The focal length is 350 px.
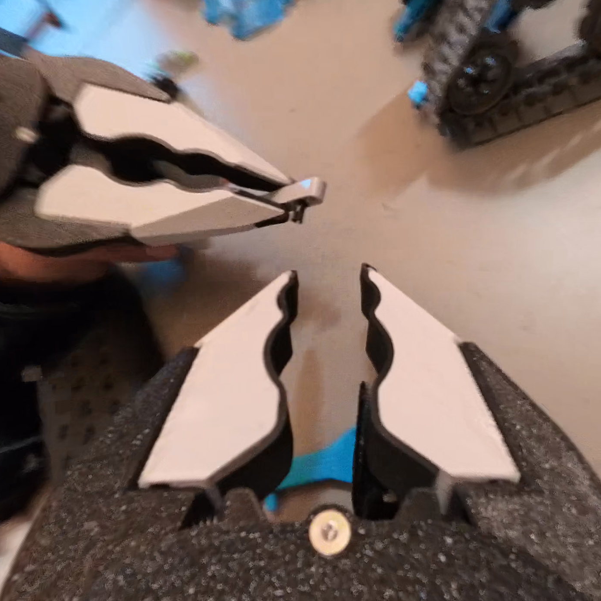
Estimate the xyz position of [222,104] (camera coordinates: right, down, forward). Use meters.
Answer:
(-0.069, -0.177, 0.333)

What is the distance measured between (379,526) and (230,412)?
0.127ft

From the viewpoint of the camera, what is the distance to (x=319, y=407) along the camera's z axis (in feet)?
0.57

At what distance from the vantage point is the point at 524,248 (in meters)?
0.15

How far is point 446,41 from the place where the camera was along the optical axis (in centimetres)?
15.2

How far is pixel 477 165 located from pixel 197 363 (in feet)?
0.56

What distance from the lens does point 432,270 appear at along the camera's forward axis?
16.8 cm

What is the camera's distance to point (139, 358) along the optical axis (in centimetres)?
23.9

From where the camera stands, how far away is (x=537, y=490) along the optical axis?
56 millimetres

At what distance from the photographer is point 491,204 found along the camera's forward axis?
0.16 m

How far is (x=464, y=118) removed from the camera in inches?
7.01

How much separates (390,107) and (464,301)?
0.470 ft

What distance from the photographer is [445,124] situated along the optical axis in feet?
0.57

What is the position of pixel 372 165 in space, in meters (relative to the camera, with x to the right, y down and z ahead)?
(0.046, -0.083, 0.214)

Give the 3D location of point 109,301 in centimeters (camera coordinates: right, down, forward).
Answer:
(-14.0, 0.2, 27.6)

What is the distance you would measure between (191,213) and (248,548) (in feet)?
0.43
